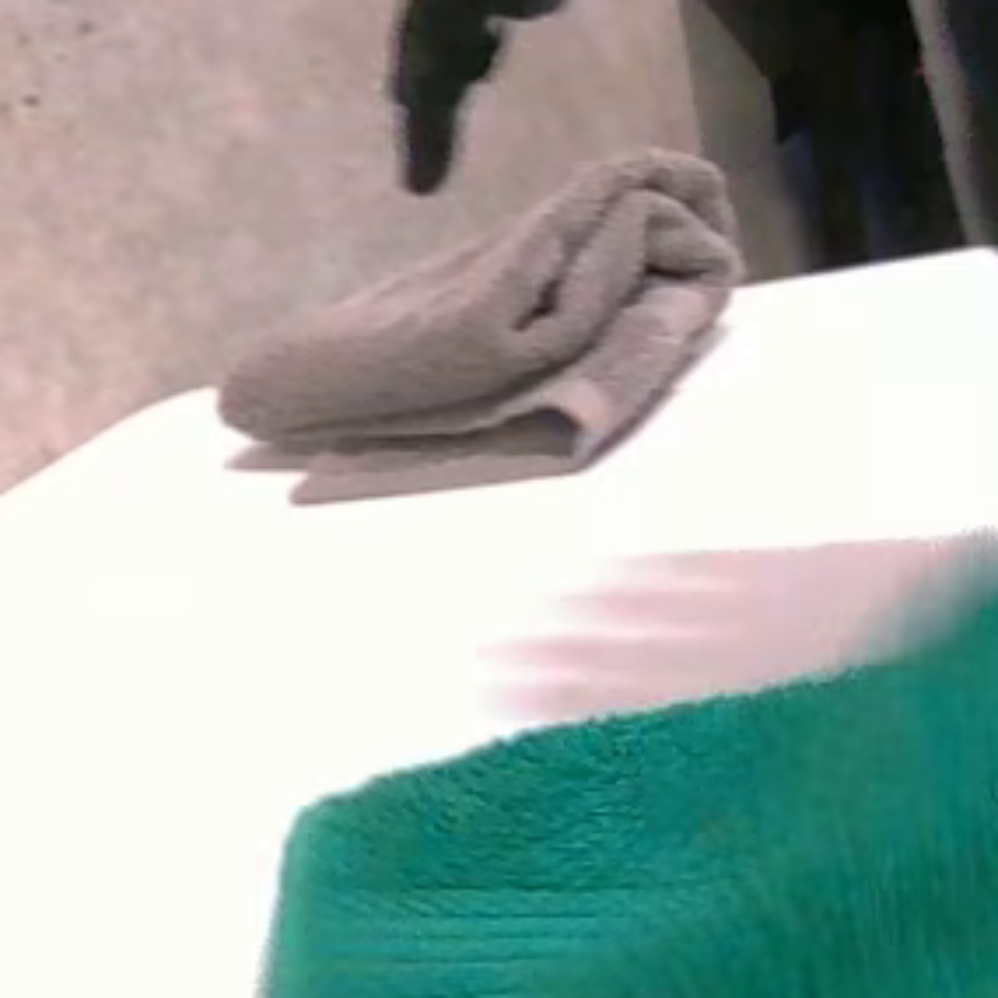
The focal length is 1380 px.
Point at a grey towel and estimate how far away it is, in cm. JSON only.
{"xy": [509, 355], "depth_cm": 50.9}
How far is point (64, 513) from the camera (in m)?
0.717
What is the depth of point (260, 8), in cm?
105.0
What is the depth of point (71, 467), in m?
0.811
